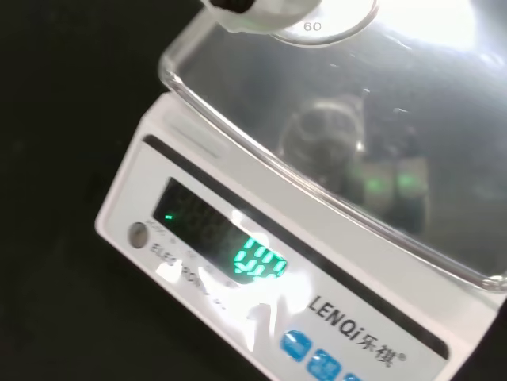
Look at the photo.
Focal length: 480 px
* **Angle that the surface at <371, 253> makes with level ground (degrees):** 12 degrees
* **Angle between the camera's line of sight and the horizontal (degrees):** 68 degrees
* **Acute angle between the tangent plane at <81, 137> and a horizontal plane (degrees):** 0 degrees
